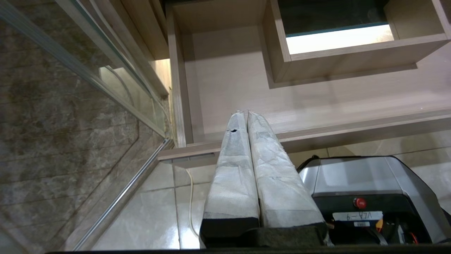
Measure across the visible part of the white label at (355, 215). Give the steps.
Real size ≈ 12.8 cm
Edges: (333, 216), (382, 215)
Size in pixels = √((382 − 333)² + (216 − 215)²) = 49 px
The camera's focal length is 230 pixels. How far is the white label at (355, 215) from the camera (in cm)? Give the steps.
Distance from the camera = focal length × real size / size in pixels = 230 × 12.8 / 49 = 60.1 cm
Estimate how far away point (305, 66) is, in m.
0.567
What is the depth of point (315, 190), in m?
0.591
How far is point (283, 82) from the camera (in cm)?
64.6
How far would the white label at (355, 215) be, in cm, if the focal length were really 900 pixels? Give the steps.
Distance from the camera = focal length × real size / size in pixels = 900 × 12.8 / 49 = 235.1 cm
